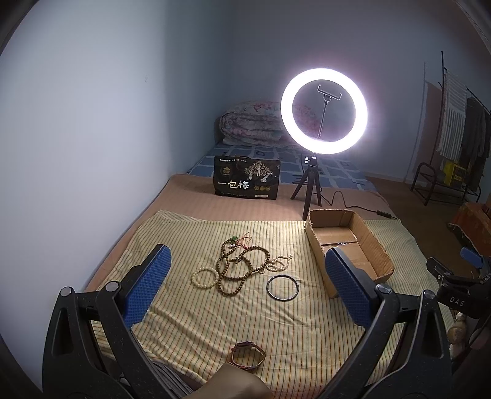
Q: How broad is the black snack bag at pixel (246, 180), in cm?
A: 14.7 cm
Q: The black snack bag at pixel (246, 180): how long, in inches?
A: 9.2 in
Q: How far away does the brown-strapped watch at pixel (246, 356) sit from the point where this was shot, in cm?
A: 23.5 cm
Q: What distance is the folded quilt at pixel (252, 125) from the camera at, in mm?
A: 1251 mm
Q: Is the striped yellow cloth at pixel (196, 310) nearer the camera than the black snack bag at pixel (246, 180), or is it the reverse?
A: the striped yellow cloth
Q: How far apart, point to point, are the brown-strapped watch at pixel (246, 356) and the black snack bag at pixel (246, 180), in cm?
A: 53.7 cm
